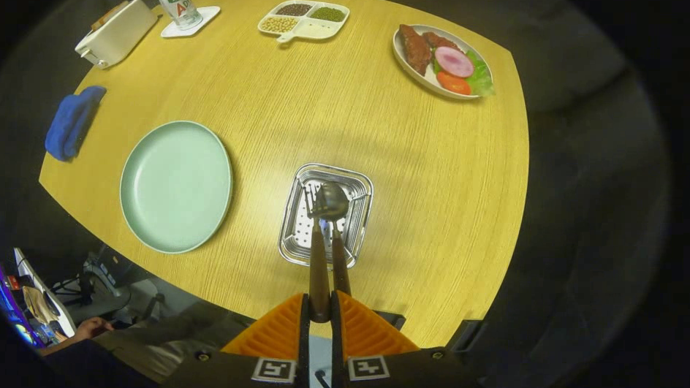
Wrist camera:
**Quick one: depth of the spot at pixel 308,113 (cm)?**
33.5 cm

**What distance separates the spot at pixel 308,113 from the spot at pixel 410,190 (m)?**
0.197 m

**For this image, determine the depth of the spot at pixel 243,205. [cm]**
30.5 cm

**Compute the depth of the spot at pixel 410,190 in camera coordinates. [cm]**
33.7 cm

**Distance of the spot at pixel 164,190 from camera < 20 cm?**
No

